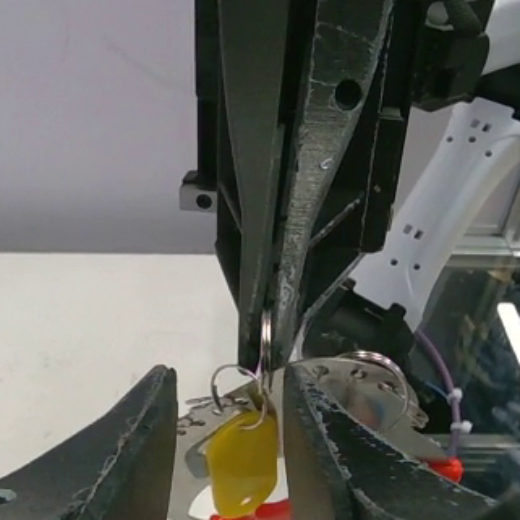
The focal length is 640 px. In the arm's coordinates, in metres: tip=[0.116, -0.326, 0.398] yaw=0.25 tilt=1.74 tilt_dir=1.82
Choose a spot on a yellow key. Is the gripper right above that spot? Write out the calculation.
Yellow key: at (240, 449)
Going straight down, the gripper lands at: (233, 439)
Gap right in the image: about 0.002 m
Gap up in the image: about -0.001 m
Image right, in the arm's axes = (cos(yaw), sin(yaw)) = (cos(0.25), sin(0.25)) = (0.969, 0.247)
Image up, in the arm's axes = (-sin(yaw), cos(yaw)) = (-0.247, 0.969)
Move = gap right * image right + gap up * image up = 0.002 * (0.969, 0.247) + (-0.001) * (-0.247, 0.969) = (0.002, 0.000) m
New position = tip + move = (0.116, -0.326) + (0.002, 0.000) = (0.118, -0.326) m
Distance to move = sqrt(0.002^2 + 0.000^2) = 0.002 m
Lined up (within 0.02 m)? 0.002 < 0.02, so yes
